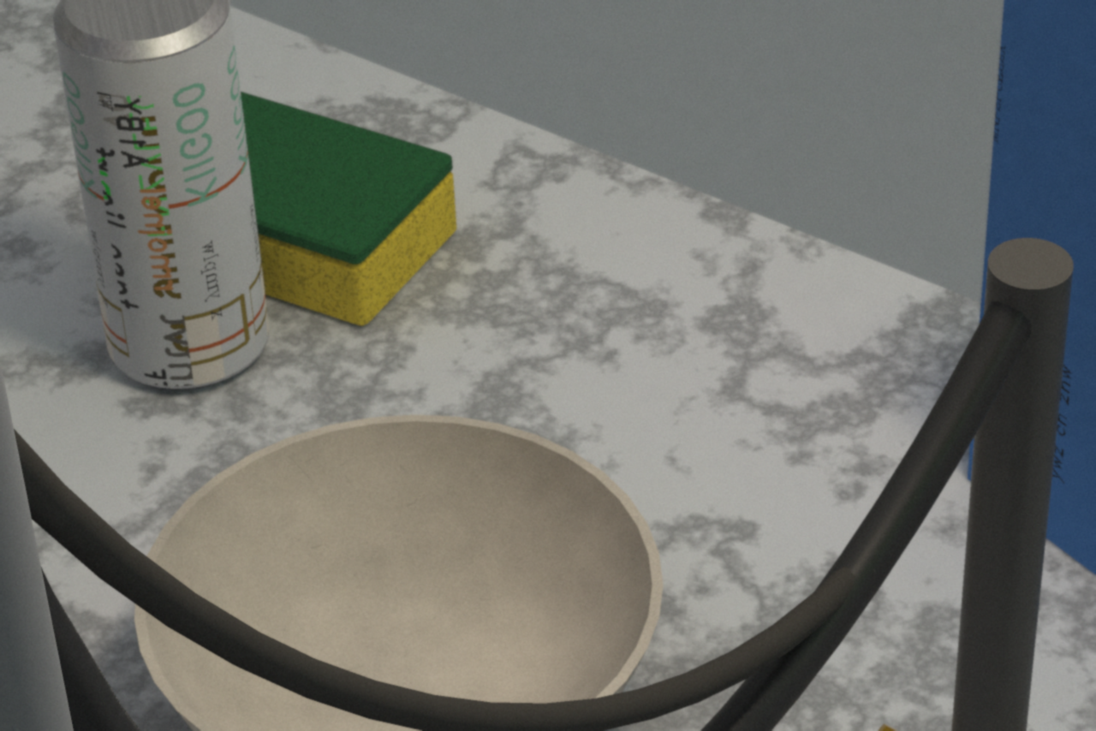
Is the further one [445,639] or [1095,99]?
[445,639]

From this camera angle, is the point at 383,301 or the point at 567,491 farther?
the point at 383,301

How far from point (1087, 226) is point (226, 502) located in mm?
256

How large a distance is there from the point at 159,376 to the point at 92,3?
128 millimetres

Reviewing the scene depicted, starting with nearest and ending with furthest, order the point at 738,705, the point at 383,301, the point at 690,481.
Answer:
the point at 738,705, the point at 690,481, the point at 383,301

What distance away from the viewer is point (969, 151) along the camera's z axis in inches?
83.40

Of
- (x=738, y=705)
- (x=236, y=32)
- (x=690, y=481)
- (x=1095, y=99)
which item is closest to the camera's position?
(x=738, y=705)

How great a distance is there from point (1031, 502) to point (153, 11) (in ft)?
1.113

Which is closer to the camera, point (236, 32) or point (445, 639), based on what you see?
point (445, 639)

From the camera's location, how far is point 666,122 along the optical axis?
2.160m

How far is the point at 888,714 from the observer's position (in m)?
0.824

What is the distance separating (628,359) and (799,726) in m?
0.170

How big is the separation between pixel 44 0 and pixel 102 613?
1.134 feet

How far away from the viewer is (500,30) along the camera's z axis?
2.264 m

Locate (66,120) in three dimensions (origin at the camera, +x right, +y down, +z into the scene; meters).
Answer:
(-0.176, -0.089, 1.067)

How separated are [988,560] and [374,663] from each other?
0.756 feet

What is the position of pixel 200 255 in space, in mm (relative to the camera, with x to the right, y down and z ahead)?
(-108, -34, 909)

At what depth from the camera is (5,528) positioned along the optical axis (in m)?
0.367

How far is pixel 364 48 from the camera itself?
7.384 feet

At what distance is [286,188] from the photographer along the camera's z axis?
0.974 metres

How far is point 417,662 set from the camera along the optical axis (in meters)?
0.841

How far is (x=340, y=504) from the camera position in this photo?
0.862 metres

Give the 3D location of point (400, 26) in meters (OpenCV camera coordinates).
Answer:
(-0.115, -0.263, 2.272)
